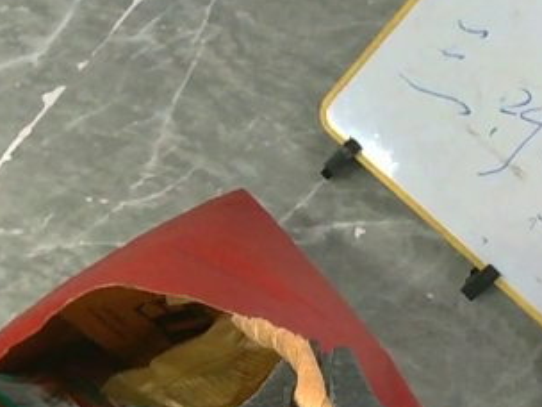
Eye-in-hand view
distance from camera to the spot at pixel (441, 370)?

approximately 52.5 cm

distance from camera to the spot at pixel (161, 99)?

approximately 58.9 cm

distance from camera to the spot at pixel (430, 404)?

approximately 51.3 cm

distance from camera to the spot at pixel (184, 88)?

approximately 59.6 cm

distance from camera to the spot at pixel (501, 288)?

approximately 53.1 cm

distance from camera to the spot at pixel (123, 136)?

approximately 57.1 cm

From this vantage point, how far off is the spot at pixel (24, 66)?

approximately 58.4 cm

